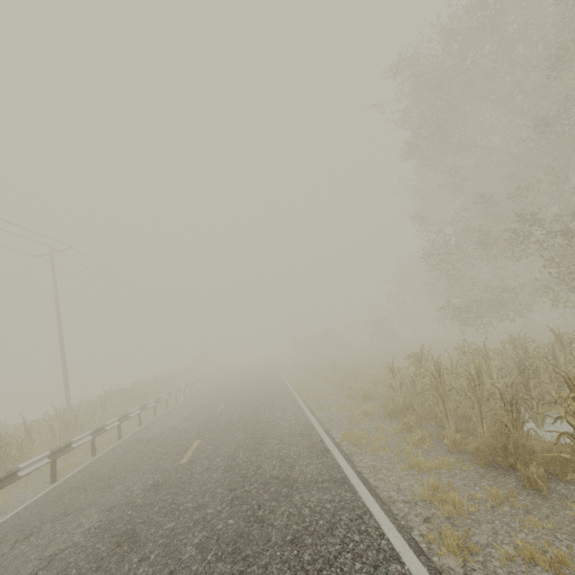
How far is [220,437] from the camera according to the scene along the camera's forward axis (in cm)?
873

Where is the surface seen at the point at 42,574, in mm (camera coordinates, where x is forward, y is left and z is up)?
(3924, 3341, -3918)

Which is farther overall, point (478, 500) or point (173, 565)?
point (478, 500)

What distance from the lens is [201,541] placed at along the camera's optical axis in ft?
13.1

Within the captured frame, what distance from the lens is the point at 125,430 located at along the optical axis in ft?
45.4

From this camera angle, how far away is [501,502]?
13.4 ft

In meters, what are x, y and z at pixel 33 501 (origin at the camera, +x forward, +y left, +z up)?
(6.80, 6.00, -5.07)

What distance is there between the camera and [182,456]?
300 inches

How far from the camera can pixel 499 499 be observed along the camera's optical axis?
13.4 feet

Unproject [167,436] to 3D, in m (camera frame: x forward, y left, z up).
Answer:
(10.17, 4.24, -5.26)

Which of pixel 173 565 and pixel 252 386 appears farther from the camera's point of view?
pixel 252 386

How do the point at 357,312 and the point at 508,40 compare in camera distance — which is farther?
the point at 357,312

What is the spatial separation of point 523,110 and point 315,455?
1649cm

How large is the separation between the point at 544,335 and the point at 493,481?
17.9 m

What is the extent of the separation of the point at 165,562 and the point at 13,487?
8.69m

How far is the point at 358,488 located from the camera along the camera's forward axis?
481 cm

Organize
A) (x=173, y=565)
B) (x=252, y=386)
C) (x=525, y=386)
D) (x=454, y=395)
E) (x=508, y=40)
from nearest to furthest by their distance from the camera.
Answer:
(x=173, y=565), (x=525, y=386), (x=454, y=395), (x=508, y=40), (x=252, y=386)

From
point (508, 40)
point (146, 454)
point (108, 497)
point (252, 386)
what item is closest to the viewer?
point (108, 497)

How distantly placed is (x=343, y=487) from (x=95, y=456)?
360 inches

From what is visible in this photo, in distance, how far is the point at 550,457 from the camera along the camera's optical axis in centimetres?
443

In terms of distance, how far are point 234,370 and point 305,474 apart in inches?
1350

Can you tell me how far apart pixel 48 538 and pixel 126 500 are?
1177 millimetres

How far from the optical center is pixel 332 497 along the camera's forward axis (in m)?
4.63
